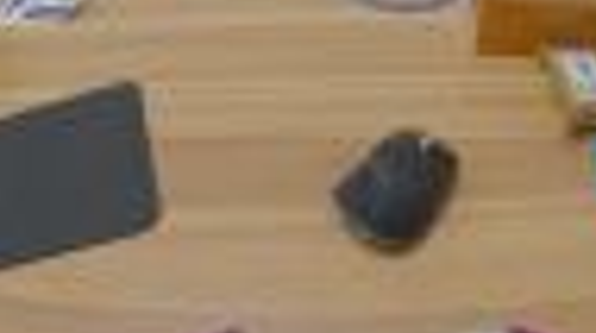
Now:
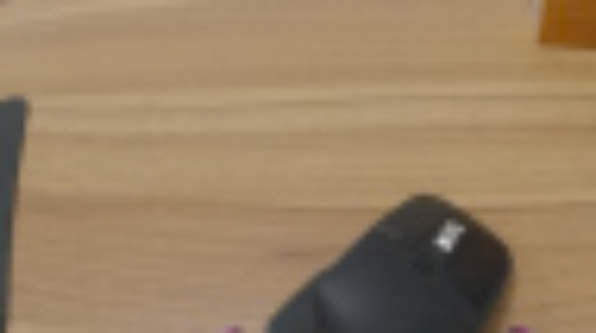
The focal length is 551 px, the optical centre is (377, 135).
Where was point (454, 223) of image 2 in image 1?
[427, 138]
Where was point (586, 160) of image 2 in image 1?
[500, 116]
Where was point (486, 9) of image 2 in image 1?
[441, 32]
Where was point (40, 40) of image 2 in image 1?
[134, 44]
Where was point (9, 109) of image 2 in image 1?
[125, 89]
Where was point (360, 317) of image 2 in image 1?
[387, 170]
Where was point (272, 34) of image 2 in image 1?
[307, 46]
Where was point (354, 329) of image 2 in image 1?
[384, 176]
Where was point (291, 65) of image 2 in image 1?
[322, 65]
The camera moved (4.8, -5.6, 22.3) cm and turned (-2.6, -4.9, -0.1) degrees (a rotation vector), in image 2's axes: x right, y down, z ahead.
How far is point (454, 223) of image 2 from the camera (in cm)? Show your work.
In image 1: (427, 138)
Lens distortion: small
Without the rotation = (427, 138) rotated by (2.6, 4.9, 0.1) degrees = (475, 113)
Parallax in y = 113 - 223 = -110 px
Pixels from centre = 113 - 135 = -22 px
Depth = (focal length * move down - pixels from centre * move ahead) / parallax = (551 * (-5.6) - (-22) * 22.3) / (-110) = (-3085.6 - (-490.6)) / (-110) = -2595 / (-110) = 23.6 cm
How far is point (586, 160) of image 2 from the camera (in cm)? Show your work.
In image 1: (500, 116)
Lens distortion: too large to triangulate
Depth ~ 29.3 cm
